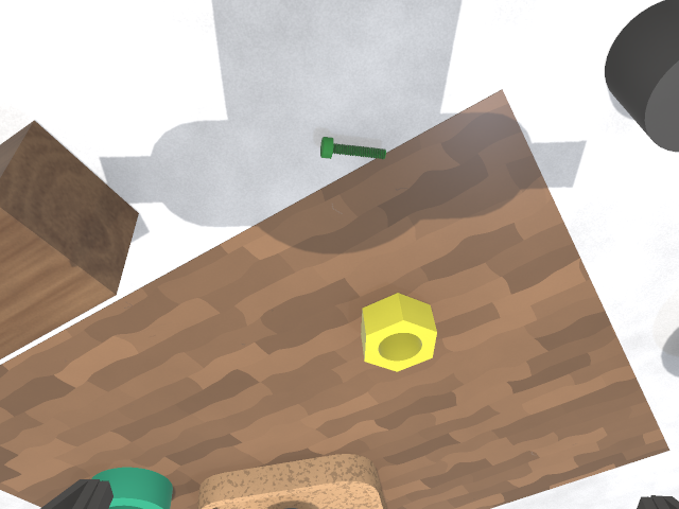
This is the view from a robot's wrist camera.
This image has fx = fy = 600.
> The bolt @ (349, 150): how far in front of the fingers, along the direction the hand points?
Approximately 13.7 cm.
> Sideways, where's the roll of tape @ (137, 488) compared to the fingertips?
For the roll of tape @ (137, 488): 13.0 cm left.
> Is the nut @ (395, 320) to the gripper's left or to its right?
I'm going with right.
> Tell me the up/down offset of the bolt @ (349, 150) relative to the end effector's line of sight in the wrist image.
1.2 cm up.
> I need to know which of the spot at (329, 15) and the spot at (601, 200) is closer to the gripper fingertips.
Nearer: the spot at (329, 15)
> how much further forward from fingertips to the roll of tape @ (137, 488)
16.2 cm along the approach axis.
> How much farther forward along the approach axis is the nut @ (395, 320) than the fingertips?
Something like 14.7 cm.
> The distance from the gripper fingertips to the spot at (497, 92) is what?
15.4 cm, roughly.
